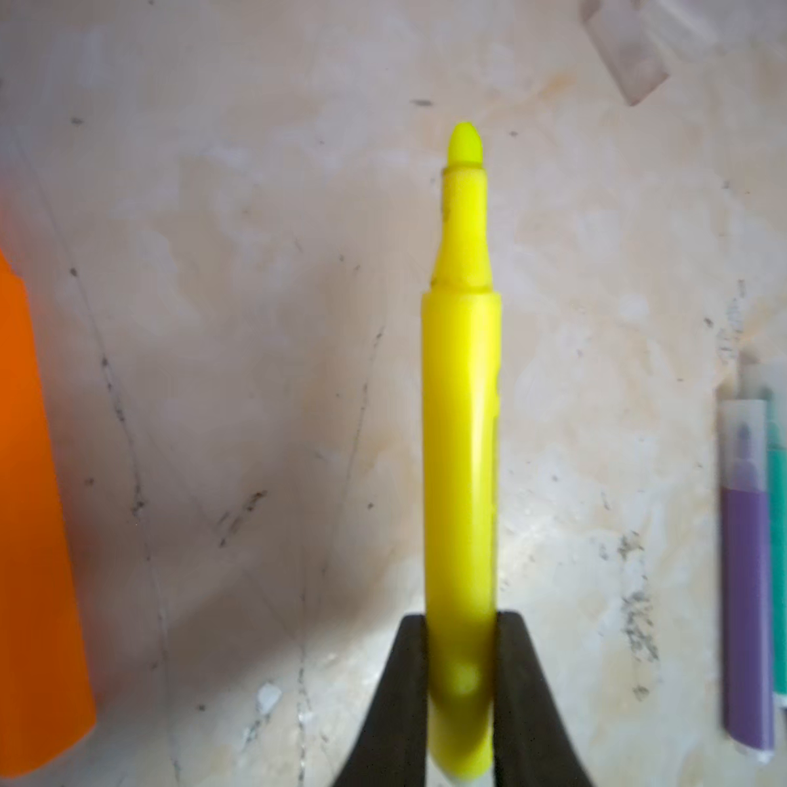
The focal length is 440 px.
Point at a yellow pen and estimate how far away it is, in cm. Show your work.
Position in the image: (462, 302)
Endpoints: (423, 450), (496, 450)
Size in pixels = 496 - 423 = 73 px
Physical size ≈ 1.3 cm
Distance = focal length · physical size / size in pixels = 440 · 1.3 / 73 = 7.8 cm
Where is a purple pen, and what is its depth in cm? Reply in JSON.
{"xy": [742, 416], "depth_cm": 18.7}
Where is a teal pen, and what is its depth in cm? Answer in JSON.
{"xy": [763, 383], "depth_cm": 19.6}
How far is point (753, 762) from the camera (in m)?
0.187
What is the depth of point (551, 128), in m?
0.165
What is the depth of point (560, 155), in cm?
16.6
